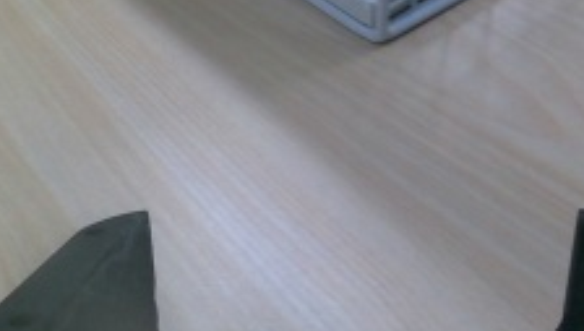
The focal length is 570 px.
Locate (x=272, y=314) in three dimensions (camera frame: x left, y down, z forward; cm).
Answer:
(0.5, 3.8, 14.2)

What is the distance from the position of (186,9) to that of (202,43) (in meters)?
0.024

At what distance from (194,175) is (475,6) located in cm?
12.8

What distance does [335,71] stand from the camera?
20.1cm

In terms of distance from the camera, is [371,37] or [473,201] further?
[371,37]

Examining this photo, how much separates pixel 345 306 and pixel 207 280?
0.123ft

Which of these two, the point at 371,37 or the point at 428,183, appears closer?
the point at 428,183

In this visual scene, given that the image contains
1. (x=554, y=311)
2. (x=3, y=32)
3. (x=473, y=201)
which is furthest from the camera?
(x=3, y=32)

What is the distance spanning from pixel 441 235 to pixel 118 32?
0.482 ft

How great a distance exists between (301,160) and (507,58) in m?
0.085

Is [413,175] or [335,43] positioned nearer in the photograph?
[413,175]

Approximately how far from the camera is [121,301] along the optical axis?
8.3 cm

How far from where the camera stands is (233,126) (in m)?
0.187

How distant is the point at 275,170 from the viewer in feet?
0.569

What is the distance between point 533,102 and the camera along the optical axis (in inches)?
7.27

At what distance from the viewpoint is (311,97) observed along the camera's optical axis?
0.635ft

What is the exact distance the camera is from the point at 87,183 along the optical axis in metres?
0.175

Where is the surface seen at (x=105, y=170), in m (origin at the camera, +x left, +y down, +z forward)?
(0.057, 0.002, 0.178)

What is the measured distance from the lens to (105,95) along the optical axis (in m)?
0.201

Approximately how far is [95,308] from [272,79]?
136mm

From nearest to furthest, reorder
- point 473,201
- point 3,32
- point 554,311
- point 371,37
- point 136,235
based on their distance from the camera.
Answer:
point 136,235
point 554,311
point 473,201
point 371,37
point 3,32

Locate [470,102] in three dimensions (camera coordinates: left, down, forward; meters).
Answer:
(-0.059, -0.020, 0.187)

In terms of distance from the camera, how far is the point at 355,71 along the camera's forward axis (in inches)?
7.89
